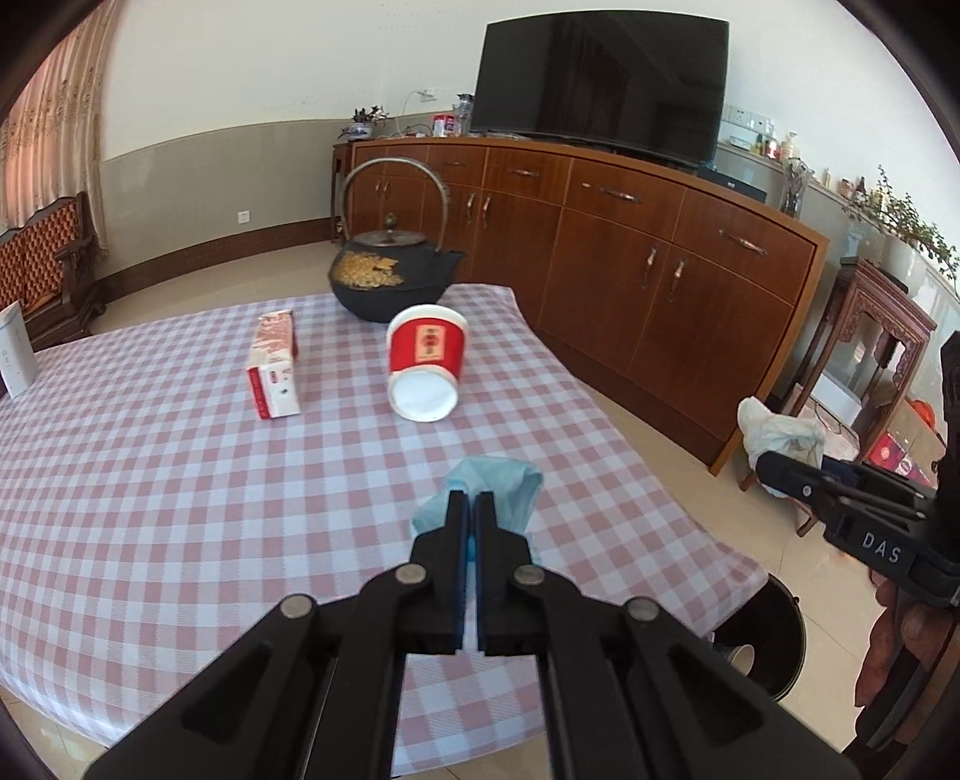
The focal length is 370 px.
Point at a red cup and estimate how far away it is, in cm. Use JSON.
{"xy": [428, 369], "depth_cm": 25.6}
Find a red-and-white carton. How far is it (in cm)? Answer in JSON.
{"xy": [273, 366], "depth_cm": 24.4}
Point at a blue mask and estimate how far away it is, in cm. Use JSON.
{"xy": [501, 489], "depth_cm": 12.8}
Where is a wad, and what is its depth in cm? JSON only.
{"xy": [777, 434], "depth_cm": 14.3}
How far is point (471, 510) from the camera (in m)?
0.12
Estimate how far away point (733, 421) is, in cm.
84.9
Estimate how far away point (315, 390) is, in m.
0.31
